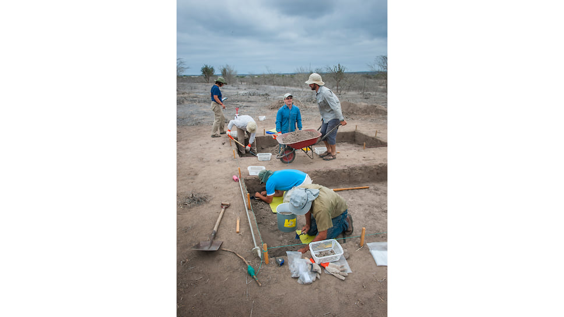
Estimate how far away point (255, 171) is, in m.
5.344
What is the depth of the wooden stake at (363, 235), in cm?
314.3
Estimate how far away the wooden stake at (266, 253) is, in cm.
274.7
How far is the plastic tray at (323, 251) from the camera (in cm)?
307.9
